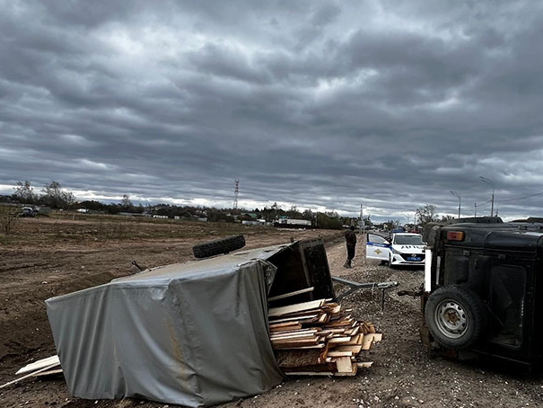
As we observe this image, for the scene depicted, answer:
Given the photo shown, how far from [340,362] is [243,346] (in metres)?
1.22

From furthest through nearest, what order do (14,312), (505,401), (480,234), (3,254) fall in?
(3,254) > (14,312) > (480,234) > (505,401)

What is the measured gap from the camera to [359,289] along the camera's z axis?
41.2 feet

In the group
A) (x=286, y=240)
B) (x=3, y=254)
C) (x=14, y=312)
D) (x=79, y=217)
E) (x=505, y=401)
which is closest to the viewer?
(x=505, y=401)

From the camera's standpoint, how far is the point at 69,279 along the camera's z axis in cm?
1480

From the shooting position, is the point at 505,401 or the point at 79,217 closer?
the point at 505,401

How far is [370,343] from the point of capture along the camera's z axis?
5979mm

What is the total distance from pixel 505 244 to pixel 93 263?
1791 cm

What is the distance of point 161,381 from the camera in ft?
17.8

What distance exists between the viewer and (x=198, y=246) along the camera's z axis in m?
8.37

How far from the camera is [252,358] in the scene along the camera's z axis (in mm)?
5203

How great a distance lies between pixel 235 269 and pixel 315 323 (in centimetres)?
140

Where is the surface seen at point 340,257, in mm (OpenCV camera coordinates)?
(4612, 3551, 27308)

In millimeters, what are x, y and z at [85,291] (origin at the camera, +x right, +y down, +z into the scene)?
(-2362, 1204, 6187)

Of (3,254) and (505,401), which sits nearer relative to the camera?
(505,401)

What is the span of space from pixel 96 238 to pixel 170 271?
103 ft

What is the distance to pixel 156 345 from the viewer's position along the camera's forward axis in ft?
17.6

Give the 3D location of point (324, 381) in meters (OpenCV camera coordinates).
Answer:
(0.70, 2.27, 5.29)

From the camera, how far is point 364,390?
485cm

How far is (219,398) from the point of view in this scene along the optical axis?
5110mm

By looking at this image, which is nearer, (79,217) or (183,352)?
(183,352)

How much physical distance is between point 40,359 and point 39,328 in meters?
1.91

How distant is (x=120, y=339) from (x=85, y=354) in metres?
0.86
